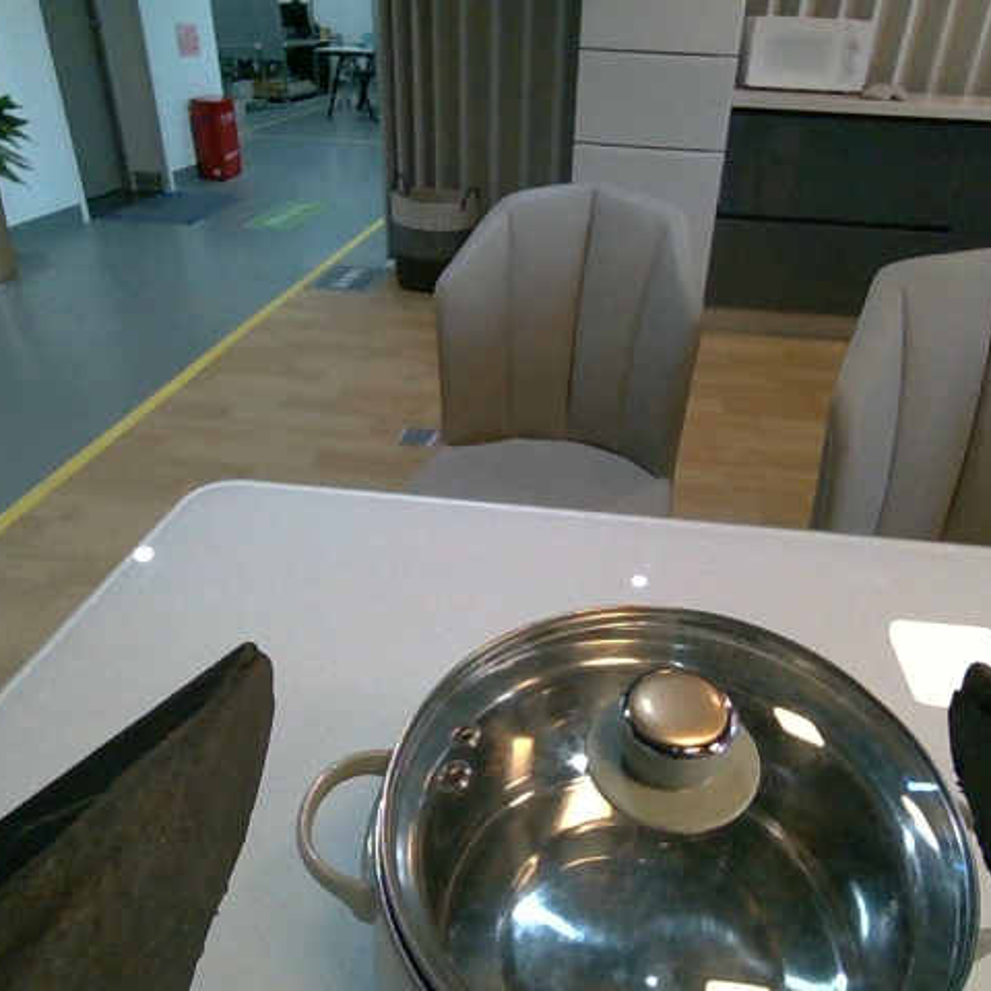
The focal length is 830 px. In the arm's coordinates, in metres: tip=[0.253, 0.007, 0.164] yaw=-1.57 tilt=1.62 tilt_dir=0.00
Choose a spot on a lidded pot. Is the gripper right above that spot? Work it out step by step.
Lidded pot: pixel (680, 826)
Where the gripper would land: below the picture
Error right in the picture ~ 0.056 m
Error up in the picture ~ 0.150 m
Picture right, in the arm's axes = (cos(yaw), sin(yaw)) = (cos(-1.57), sin(-1.57)) = (0.001, -1.000)
Picture up, in the arm's axes = (-sin(yaw), cos(yaw)) = (1.000, 0.001)
Move = error right * picture right + error up * picture up = 0.056 * (0.001, -1.000) + 0.150 * (1.000, 0.001) = (0.150, -0.056) m
Target = tip + move = (0.253, 0.007) + (0.150, -0.056) = (0.403, -0.049) m
Length of the move = sqrt(0.150**2 + (-0.056)**2) = 0.160 m
Lined up (within 0.02 m)? 0.160 >= 0.02, so no
